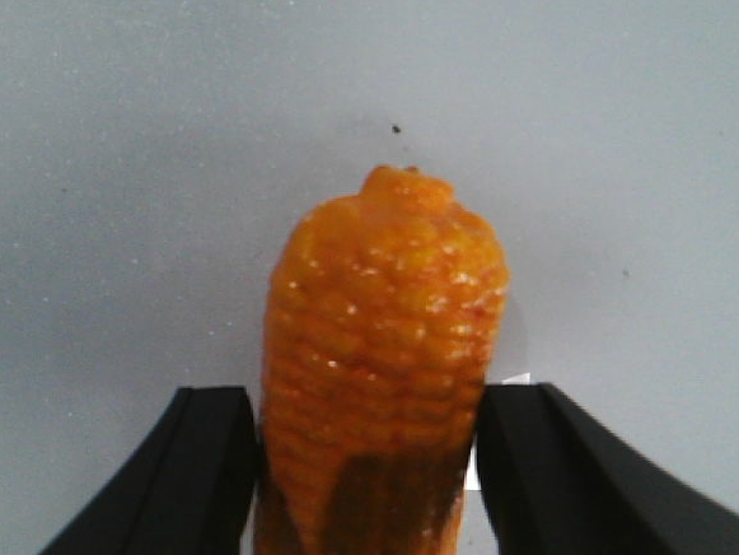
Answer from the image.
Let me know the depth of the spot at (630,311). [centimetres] 14.7 cm
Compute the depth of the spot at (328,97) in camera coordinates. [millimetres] 138 mm
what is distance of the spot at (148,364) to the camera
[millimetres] 144 mm
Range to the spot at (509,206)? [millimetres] 143 mm
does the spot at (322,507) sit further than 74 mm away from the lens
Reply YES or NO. YES
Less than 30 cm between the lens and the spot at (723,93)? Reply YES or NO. YES
